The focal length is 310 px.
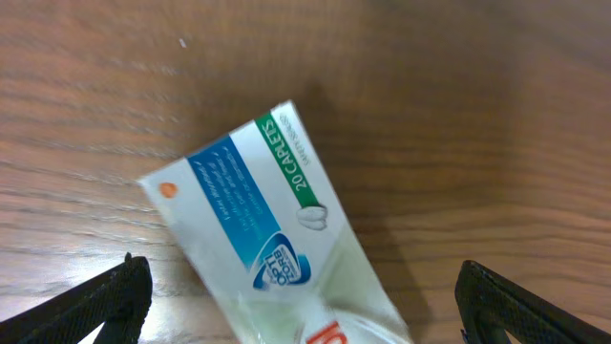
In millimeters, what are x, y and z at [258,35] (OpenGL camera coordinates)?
(-17, 52, -120)

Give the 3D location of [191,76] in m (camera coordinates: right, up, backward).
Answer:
(-0.042, 0.035, -0.117)

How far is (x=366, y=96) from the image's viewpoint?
0.417 ft

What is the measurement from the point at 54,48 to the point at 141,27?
0.031 m

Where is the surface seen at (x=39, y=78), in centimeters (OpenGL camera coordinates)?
(-9.4, 3.3, -10.9)

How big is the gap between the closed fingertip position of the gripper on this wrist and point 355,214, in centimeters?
4.4

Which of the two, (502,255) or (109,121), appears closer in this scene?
(109,121)

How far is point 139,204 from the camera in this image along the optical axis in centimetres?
11.6

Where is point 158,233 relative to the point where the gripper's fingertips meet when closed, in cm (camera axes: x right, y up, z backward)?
(-5.4, 1.1, -2.3)

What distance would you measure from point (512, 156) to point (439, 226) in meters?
0.047

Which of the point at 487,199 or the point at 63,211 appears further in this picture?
the point at 487,199

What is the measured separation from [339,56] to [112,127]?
9.1 centimetres

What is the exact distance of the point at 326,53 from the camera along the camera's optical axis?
0.124m

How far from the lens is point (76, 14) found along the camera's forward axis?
0.110m

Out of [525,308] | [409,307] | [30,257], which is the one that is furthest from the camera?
[409,307]

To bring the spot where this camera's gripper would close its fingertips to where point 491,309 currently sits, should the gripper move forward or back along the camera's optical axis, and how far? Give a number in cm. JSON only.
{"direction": "back", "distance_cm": 1.9}

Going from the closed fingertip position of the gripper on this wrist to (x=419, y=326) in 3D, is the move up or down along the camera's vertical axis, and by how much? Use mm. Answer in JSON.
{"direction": "down", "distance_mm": 33}

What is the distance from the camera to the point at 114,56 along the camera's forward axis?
113mm

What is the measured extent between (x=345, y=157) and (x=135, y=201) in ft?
0.272

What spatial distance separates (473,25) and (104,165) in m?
0.160

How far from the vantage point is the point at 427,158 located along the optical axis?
0.132 metres

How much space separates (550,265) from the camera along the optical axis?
0.144 meters

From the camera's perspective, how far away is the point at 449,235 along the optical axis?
135mm

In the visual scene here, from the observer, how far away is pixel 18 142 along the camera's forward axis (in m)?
0.109

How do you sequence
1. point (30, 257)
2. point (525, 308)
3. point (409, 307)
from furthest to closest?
point (409, 307) → point (30, 257) → point (525, 308)

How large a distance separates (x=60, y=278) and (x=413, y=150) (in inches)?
5.74

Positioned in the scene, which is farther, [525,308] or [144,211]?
[144,211]
